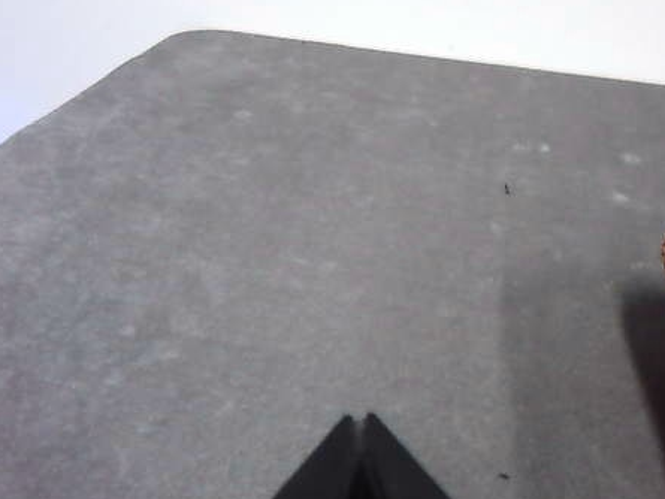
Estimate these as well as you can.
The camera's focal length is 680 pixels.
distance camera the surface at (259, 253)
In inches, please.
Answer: 15.4 in or so.
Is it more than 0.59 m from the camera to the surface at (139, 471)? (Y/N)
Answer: N.
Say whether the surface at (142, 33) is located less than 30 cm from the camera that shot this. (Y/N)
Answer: N.
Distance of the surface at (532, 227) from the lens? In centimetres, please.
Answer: It's roughly 43.3 cm from the lens.
